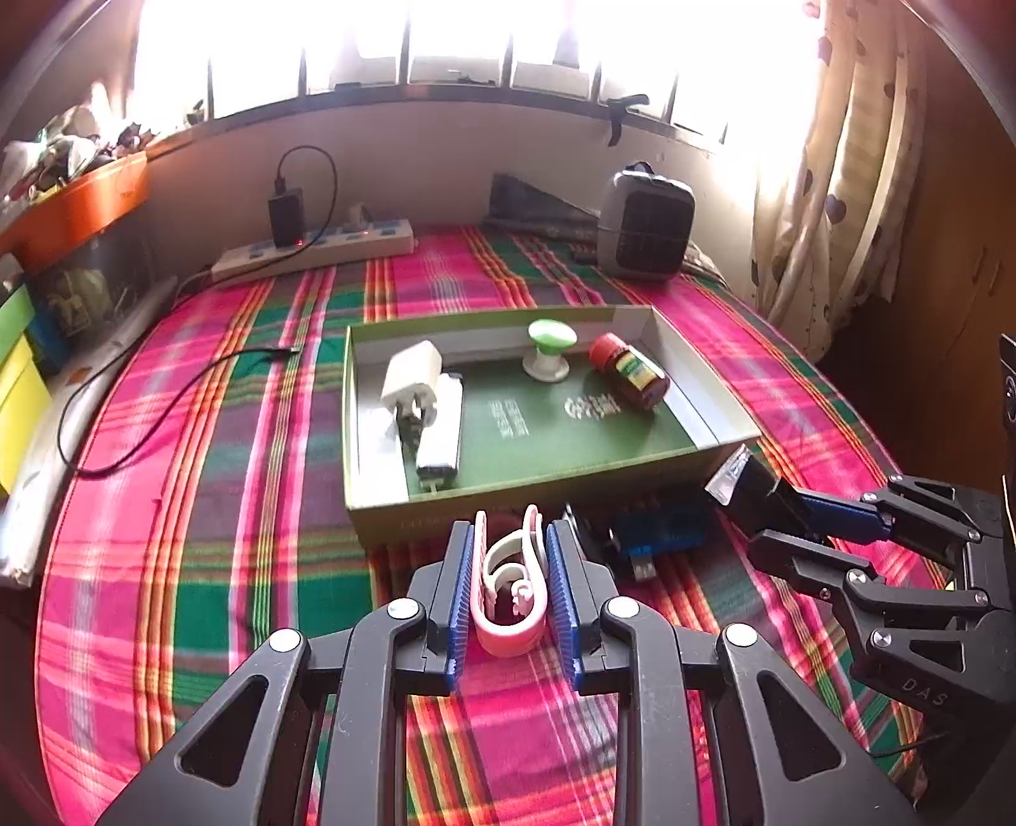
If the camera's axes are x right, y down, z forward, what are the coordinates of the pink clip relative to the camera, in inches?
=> (-0.1, 2.3, 3.9)
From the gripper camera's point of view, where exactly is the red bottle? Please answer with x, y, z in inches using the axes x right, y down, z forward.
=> (3.1, -1.7, 9.9)
